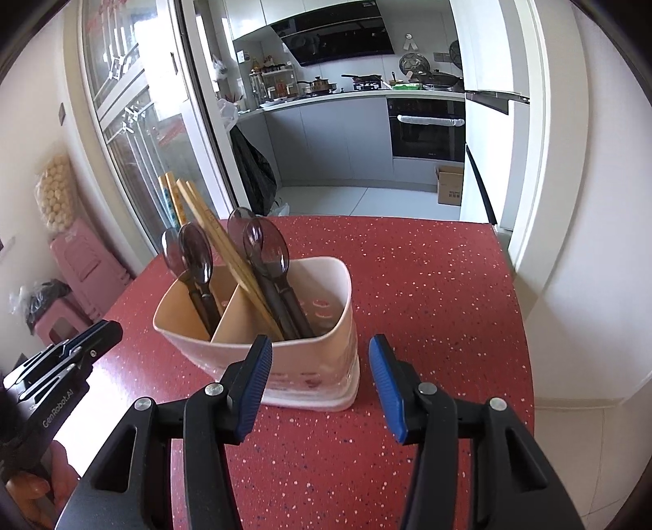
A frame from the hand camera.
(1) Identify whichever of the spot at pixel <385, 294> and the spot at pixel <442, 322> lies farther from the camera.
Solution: The spot at pixel <385, 294>, it's more distant.
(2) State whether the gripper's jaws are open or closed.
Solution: The gripper's jaws are open.
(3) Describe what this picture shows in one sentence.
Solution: A gripper with blue-tipped black jaws faces a pale plastic holder of spoons and chopsticks on a speckled red countertop, with a kitchen in the background.
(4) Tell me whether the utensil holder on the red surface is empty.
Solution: No, it holds utensils.
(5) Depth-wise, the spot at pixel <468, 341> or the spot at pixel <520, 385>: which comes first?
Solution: The spot at pixel <520, 385>, I think.
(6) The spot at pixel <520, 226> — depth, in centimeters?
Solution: Depth: 29.4 centimeters.
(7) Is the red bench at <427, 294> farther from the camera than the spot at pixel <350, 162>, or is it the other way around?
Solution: The farther one is the spot at pixel <350, 162>.
